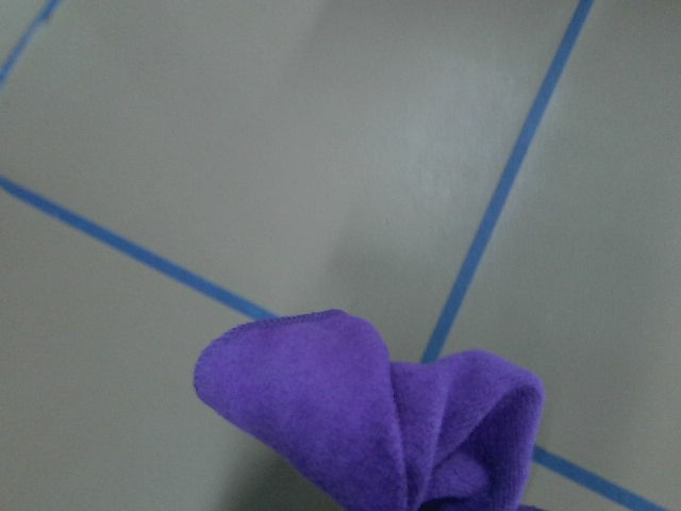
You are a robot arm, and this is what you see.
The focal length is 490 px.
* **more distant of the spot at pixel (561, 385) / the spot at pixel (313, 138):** The spot at pixel (313, 138).
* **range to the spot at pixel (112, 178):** 37.1 cm.
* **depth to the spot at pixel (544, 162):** 35.1 cm.
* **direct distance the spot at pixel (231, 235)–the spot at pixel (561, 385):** 24.4 cm.
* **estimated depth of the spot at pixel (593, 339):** 32.1 cm.
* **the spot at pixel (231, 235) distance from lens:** 35.4 cm.
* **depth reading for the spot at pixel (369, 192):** 35.5 cm.
